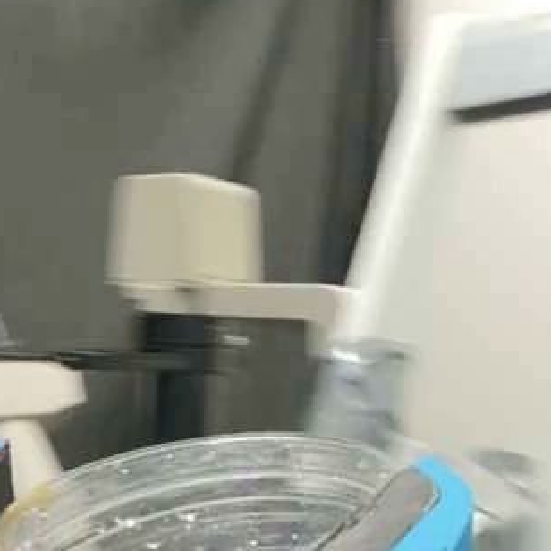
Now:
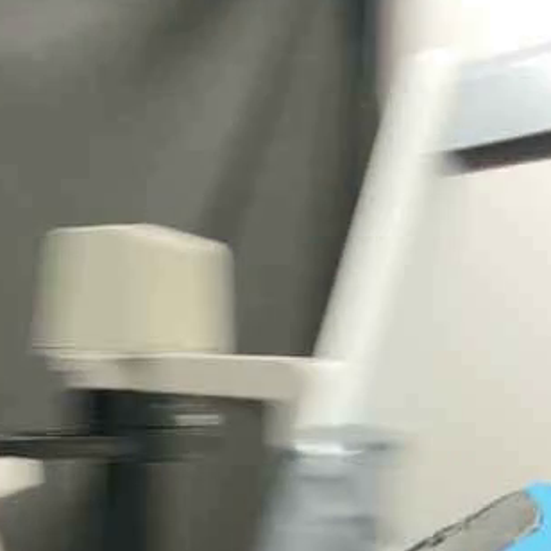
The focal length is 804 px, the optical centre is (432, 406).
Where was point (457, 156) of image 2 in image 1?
[459, 114]
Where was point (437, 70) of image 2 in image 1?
[445, 36]
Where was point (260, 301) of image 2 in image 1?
[282, 240]
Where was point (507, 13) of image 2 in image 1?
out of view
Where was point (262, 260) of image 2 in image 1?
[283, 200]
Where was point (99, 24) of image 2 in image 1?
out of view
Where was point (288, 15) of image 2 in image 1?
out of view
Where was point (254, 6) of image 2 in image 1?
out of view
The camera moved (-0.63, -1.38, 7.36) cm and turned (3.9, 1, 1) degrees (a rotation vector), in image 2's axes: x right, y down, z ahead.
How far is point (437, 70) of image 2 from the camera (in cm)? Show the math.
Same point in image 1: (445, 36)
Lens distortion: small
With the camera's turn undone = (445, 36) rotated by (-3.9, -1, -1) degrees = (425, 100)
Disparity in y = 100 - 70 = 30 px
Pixels from centre = 100 - 406 = -306 px
Depth = (focal length * move down - pixels from centre * move ahead) / disparity = (804 * (-1.38) - (-306) * 7.36) / 30 = (-1109.52 - (-2252.16)) / 30 = 1142.64 / 30 = 38.1 cm
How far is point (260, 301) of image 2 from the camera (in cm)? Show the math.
Same point in image 1: (282, 240)
Lens distortion: small
With the camera's turn undone = (282, 240) rotated by (-3.9, -1, -1) degrees = (267, 299)
Disparity in x = 267 - 260 = 7 px, too small to triangulate
Estimated depth ~ 110.5 cm
